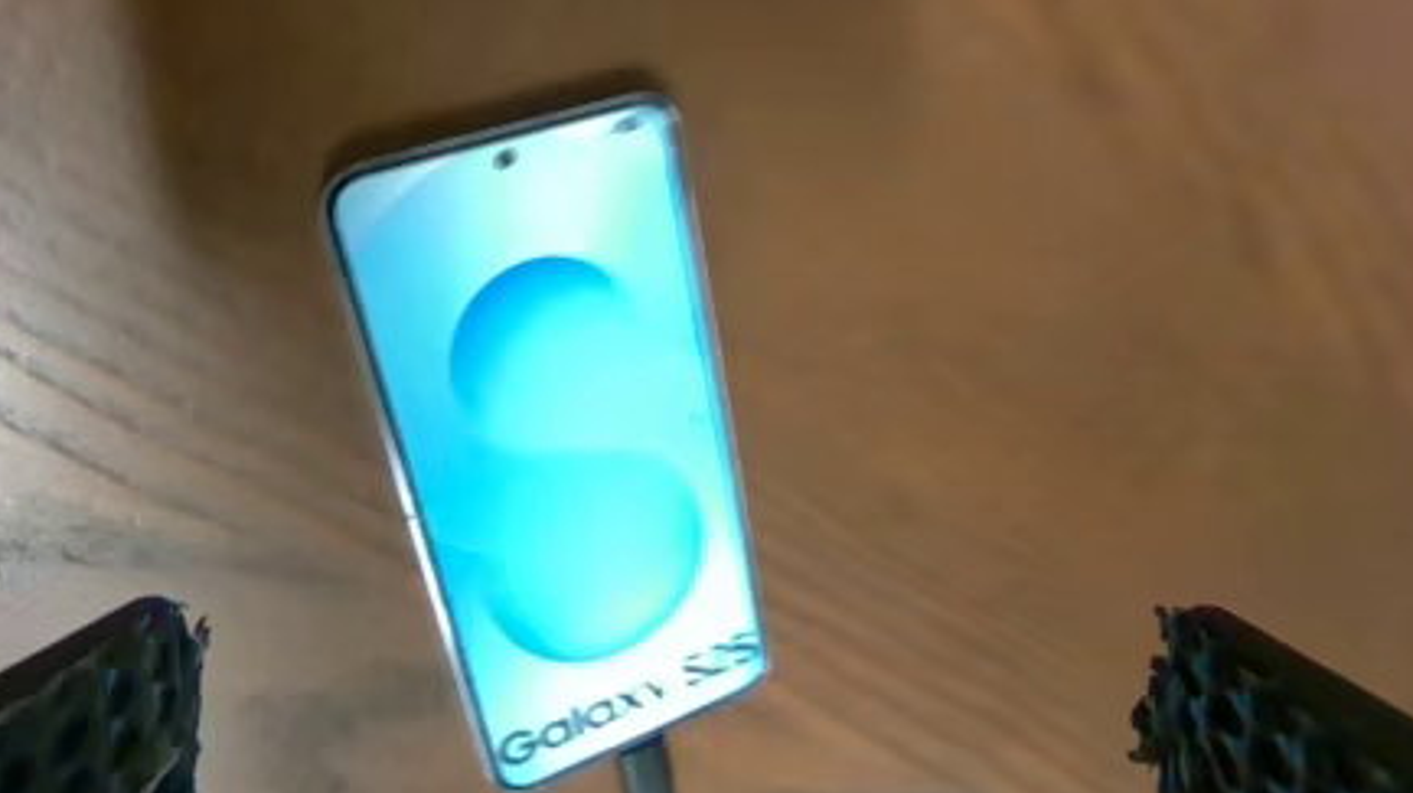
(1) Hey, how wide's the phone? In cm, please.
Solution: Around 7.1 centimetres
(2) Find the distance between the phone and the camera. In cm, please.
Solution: Around 20.7 centimetres
